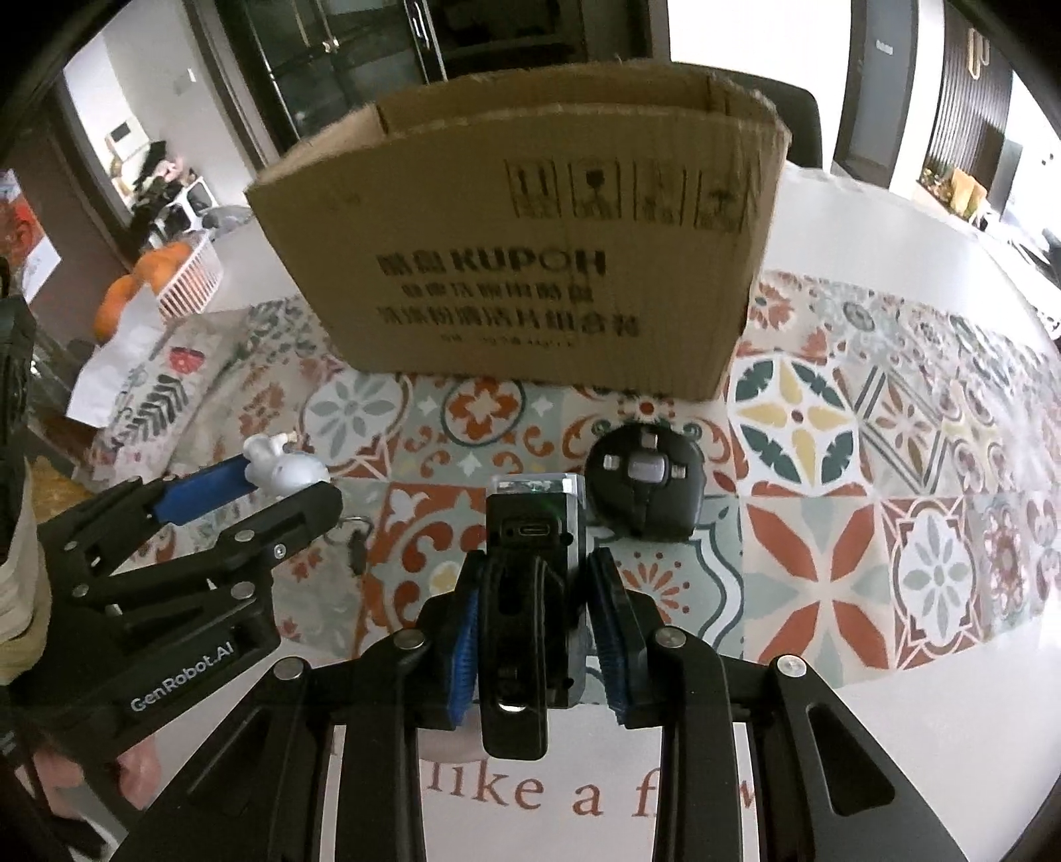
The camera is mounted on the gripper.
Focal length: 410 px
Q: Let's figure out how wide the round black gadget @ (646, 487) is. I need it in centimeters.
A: 5.3
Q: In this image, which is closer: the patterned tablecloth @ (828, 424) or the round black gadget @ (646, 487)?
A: round black gadget
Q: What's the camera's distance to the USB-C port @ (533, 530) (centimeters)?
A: 10.9
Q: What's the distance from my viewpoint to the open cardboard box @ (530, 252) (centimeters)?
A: 14.6
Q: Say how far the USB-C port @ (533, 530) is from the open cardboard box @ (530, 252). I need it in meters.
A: 0.107
